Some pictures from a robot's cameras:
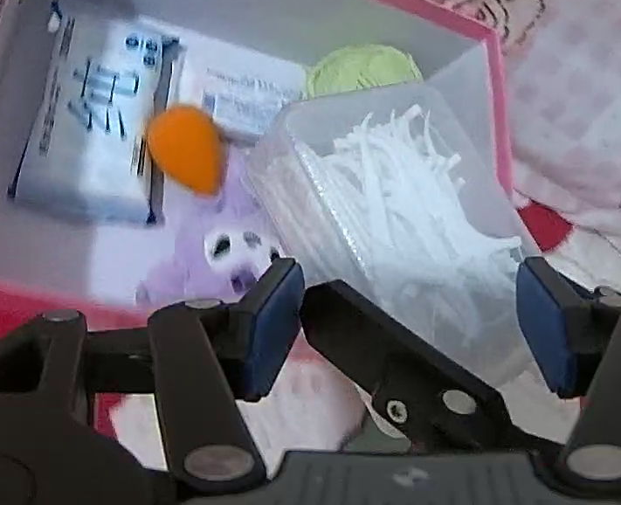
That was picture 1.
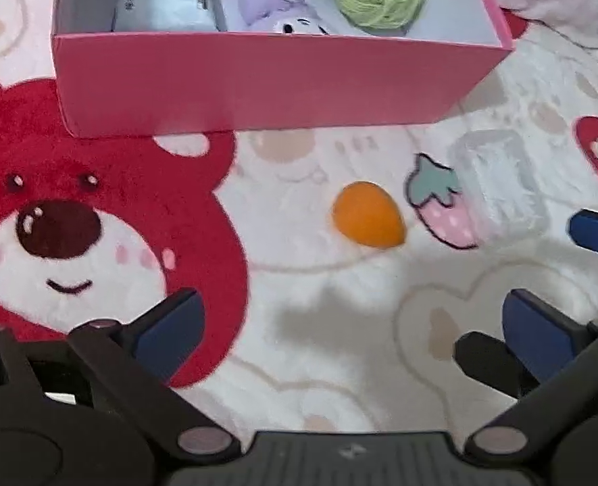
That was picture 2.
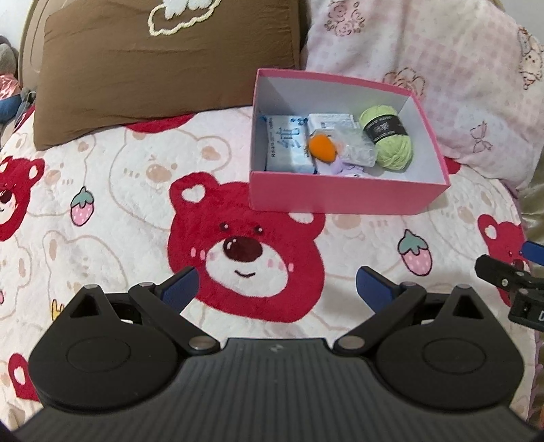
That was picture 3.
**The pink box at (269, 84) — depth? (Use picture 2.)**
0.287 m

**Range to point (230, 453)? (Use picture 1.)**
0.072 m

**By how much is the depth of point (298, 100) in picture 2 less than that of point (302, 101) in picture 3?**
0.114 m

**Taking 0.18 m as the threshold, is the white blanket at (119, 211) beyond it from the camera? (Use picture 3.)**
yes

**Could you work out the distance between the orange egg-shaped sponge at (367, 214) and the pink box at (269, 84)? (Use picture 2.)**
0.102 m

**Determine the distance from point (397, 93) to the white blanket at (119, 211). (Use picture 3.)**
0.525 m

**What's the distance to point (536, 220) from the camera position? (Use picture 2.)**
0.361 m

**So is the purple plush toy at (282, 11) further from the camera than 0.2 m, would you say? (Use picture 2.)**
yes

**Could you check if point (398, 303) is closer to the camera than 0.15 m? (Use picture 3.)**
yes

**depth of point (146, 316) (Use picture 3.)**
0.073 m

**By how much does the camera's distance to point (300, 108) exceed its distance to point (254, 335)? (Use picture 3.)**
0.149 m

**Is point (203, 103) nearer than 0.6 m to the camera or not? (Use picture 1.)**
yes

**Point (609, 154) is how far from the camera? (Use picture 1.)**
0.457 m

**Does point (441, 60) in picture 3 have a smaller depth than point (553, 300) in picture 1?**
no

